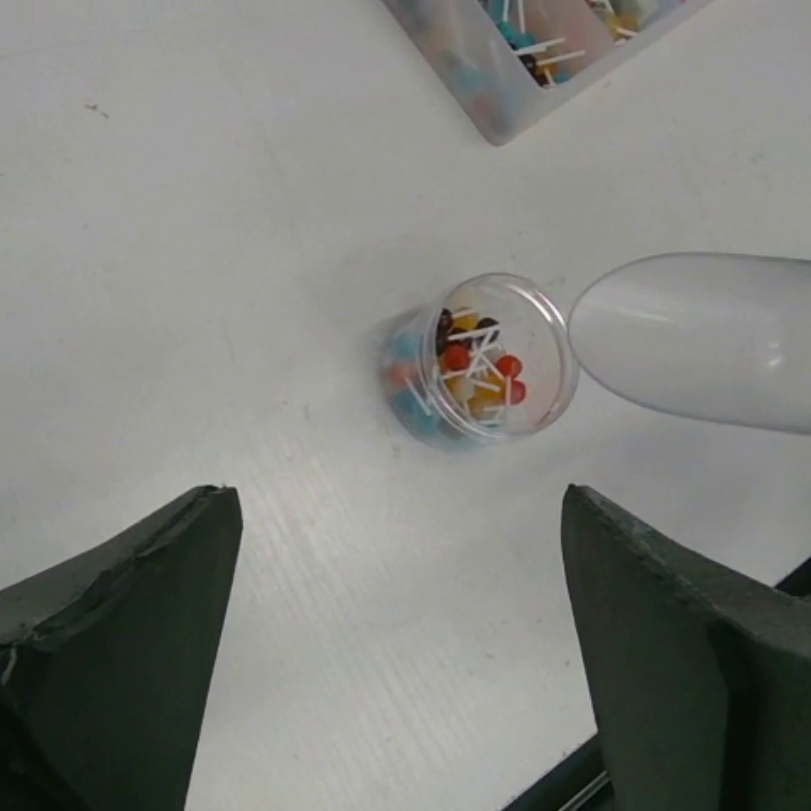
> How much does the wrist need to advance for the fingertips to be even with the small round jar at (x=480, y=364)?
18.7 cm
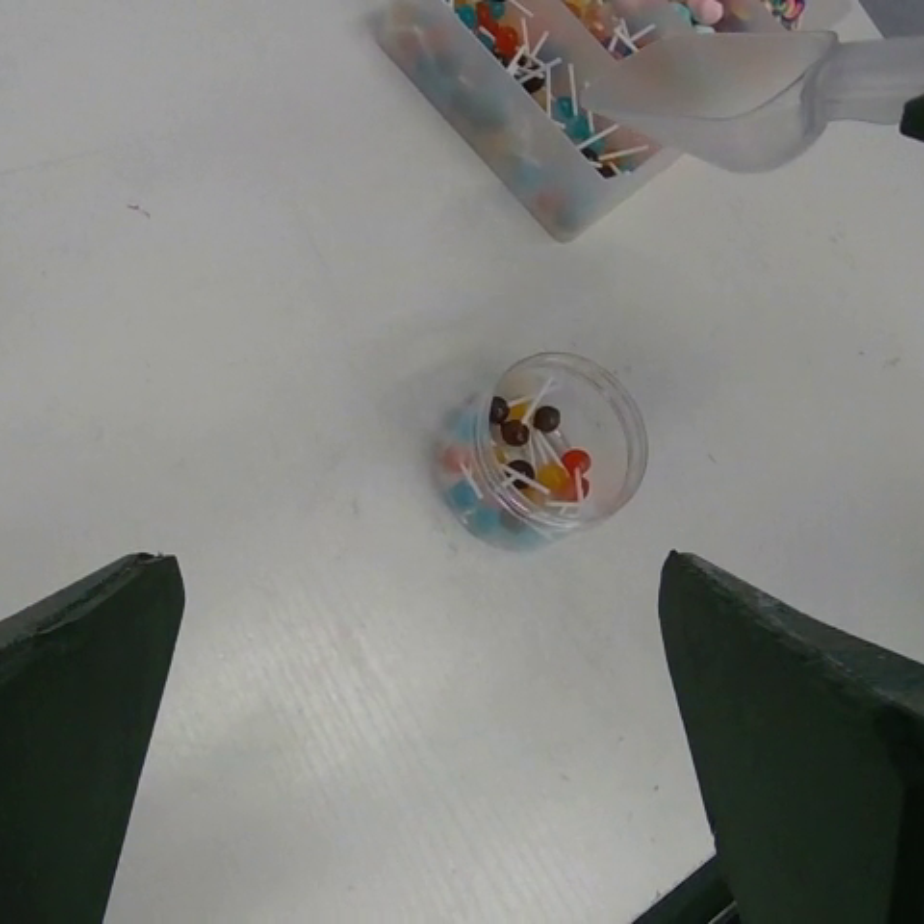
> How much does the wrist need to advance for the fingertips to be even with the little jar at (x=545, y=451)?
20.3 cm
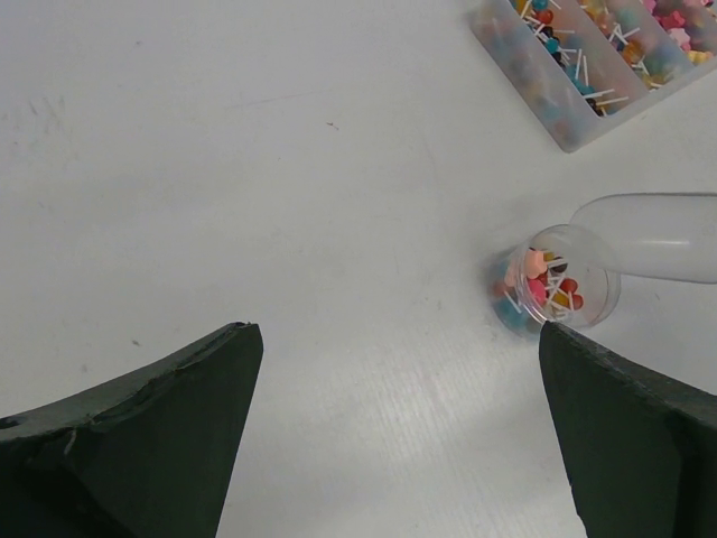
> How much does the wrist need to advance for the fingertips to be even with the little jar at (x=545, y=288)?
15.7 cm
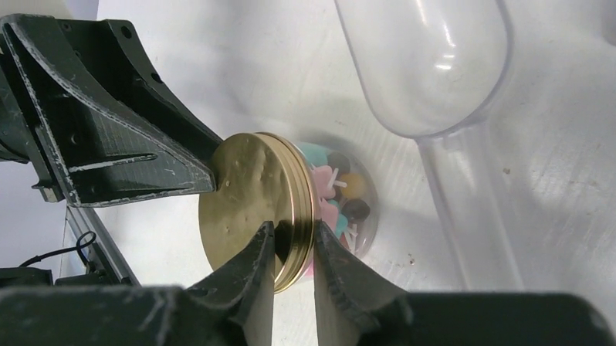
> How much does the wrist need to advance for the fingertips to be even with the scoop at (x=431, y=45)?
8.1 cm
